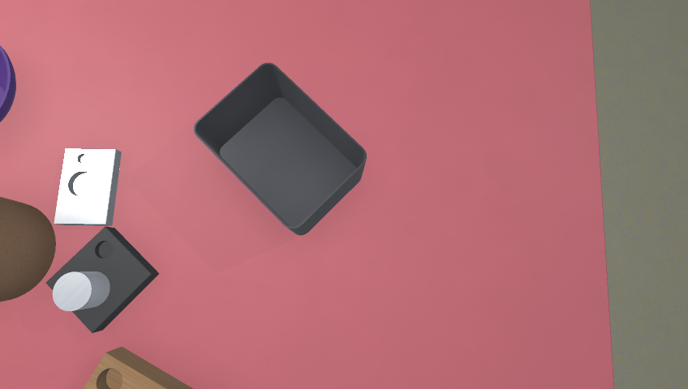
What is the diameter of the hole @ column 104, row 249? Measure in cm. 2
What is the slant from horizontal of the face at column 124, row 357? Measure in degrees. 90
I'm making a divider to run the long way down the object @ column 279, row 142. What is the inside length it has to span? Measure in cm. 14
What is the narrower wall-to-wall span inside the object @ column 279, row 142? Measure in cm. 10
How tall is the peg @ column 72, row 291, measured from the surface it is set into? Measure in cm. 3
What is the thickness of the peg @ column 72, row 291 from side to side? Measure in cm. 4
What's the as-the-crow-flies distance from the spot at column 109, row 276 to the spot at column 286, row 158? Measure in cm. 23
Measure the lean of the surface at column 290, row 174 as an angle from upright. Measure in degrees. 90
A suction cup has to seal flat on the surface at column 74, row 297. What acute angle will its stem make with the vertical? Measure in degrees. 0
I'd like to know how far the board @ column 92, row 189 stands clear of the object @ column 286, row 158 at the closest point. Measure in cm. 11
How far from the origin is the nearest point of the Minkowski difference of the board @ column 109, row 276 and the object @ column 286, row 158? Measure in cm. 14
